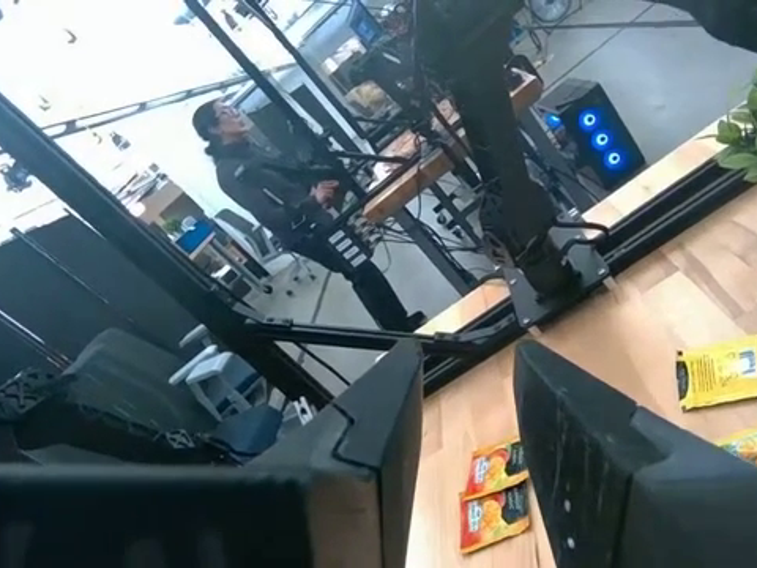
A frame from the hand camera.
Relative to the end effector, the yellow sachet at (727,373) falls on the right.
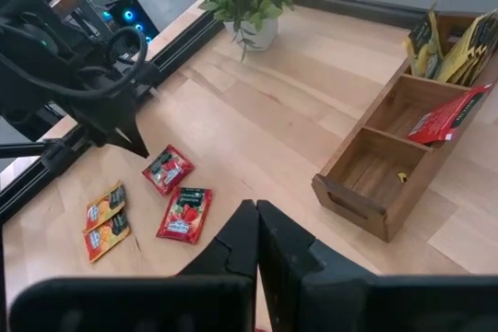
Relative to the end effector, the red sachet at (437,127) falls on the right.
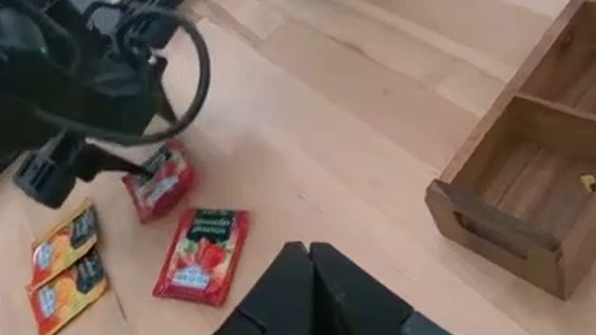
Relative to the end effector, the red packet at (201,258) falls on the left.
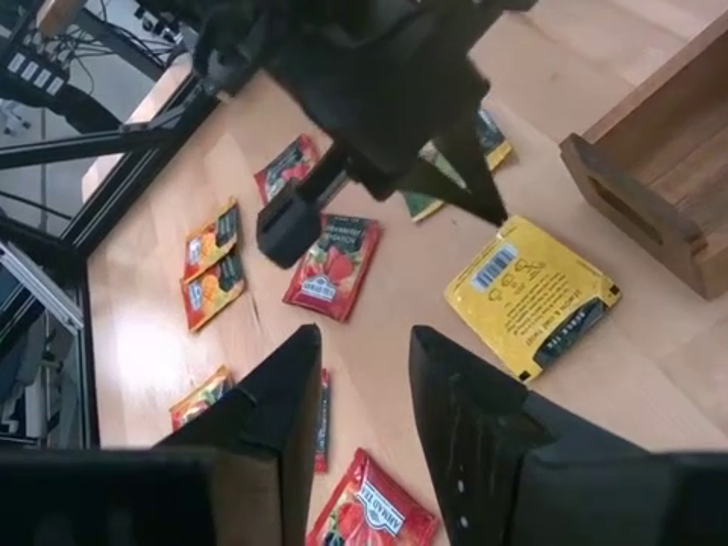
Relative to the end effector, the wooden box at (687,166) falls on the right.
